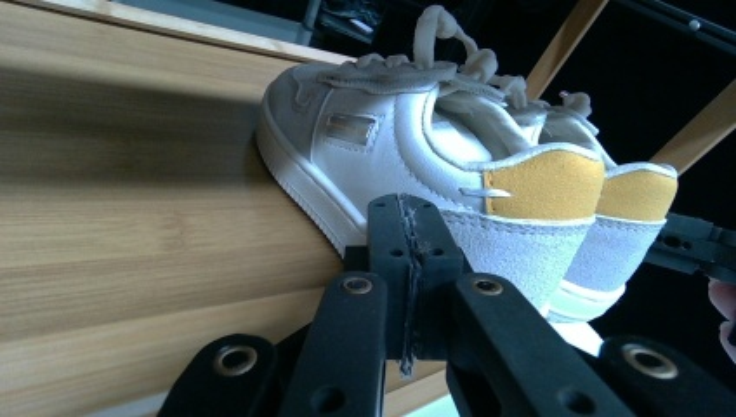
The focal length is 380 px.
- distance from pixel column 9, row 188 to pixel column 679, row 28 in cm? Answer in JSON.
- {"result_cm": 123.4}
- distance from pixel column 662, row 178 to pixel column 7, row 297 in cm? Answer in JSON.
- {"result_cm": 21.0}
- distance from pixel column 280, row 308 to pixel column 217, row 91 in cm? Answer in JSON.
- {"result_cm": 13.4}
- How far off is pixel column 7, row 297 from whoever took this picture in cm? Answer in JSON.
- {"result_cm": 9.1}
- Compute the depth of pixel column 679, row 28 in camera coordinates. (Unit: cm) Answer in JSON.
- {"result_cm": 89.6}
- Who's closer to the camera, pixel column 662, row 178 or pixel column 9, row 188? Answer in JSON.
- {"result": "pixel column 9, row 188"}
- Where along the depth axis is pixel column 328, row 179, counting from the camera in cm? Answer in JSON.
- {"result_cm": 14.3}
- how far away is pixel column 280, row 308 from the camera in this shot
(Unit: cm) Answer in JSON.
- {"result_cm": 11.6}
